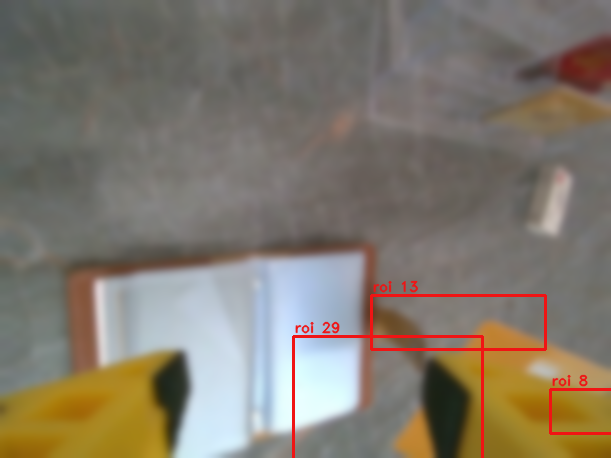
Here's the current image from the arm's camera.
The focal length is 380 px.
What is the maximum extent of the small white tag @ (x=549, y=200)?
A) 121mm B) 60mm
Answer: B
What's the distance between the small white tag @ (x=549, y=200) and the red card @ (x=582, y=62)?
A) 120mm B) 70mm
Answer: A
